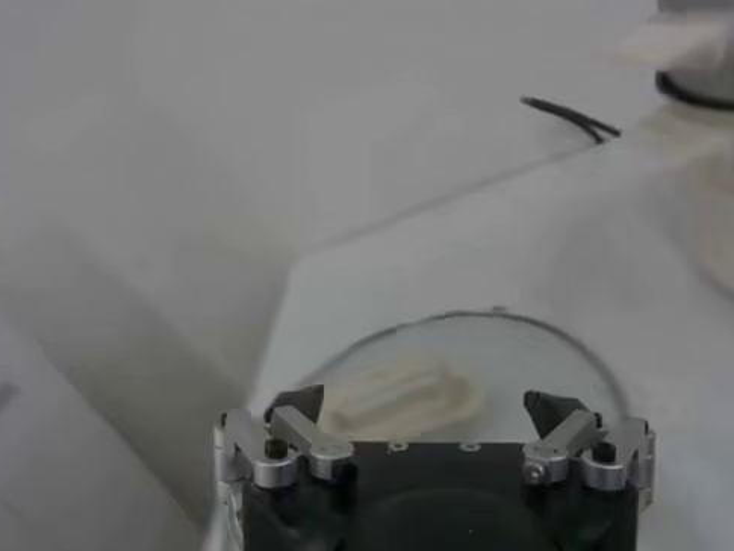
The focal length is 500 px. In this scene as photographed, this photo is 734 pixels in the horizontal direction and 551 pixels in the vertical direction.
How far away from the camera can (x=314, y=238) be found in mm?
709

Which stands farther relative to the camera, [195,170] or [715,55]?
[195,170]

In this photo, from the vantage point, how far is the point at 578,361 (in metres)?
0.356

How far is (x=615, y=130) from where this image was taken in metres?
0.645

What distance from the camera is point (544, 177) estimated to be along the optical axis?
2.103 ft

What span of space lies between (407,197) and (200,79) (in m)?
0.295

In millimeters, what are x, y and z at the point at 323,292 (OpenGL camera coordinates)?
(-52, -21, -605)

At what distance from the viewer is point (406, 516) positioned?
13.0cm

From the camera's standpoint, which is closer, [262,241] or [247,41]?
[247,41]

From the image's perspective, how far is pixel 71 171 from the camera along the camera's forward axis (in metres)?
0.649

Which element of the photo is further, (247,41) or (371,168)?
(371,168)

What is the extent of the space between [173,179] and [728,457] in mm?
642

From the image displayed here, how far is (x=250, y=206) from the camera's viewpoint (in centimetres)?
68.3

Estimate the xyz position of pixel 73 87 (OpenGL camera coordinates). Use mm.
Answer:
(-342, 220, -600)

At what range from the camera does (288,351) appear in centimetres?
52.3

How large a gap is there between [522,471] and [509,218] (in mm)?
470

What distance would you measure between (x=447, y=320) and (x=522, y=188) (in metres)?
0.272

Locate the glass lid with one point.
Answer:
[518,351]
